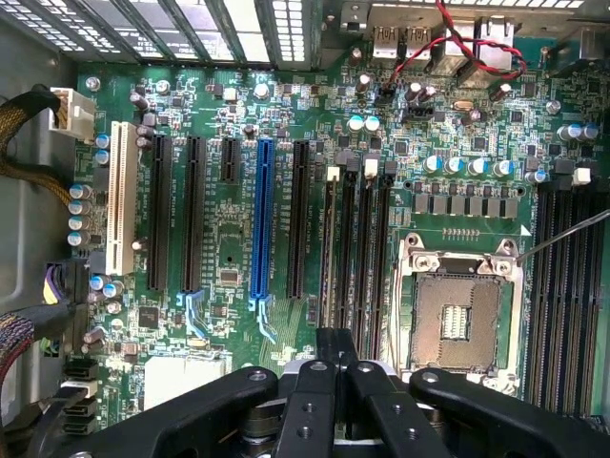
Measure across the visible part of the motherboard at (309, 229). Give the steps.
Physical span ~ 27.7 cm
Endpoints: (74, 245), (540, 214)
Span in pixels = sqrt((540 - 74)**2 + (245 - 214)**2) = 467 px
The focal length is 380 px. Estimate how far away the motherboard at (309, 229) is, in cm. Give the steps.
Distance = focal length * physical span / span in pixels = 380 * 27.7 / 467 = 22.5 cm
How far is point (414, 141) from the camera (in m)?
0.219
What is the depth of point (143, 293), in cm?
22.5
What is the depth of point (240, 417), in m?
0.097
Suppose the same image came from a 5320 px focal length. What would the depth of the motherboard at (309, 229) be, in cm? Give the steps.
Distance = focal length * physical span / span in pixels = 5320 * 27.7 / 467 = 315.6 cm
